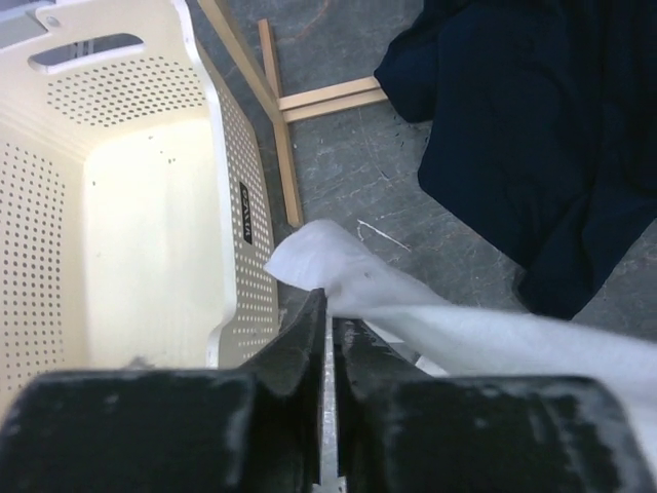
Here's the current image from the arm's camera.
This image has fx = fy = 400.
**Question:** Say the depth of point 618,93. (Unit: cm)
**Answer:** Roughly 36.0 cm from the viewpoint.

**Question:** Say the depth of point 538,270. (Unit: cm)
**Answer:** Roughly 39.3 cm from the viewpoint.

**Question:** Say the depth of point 452,167. (Unit: cm)
**Answer:** Roughly 43.1 cm from the viewpoint.

**Question:** Say the depth of point 264,151. (Unit: cm)
**Answer:** Roughly 49.2 cm from the viewpoint.

**Question:** Say the depth of point 168,207. (Unit: cm)
**Answer:** Roughly 49.1 cm from the viewpoint.

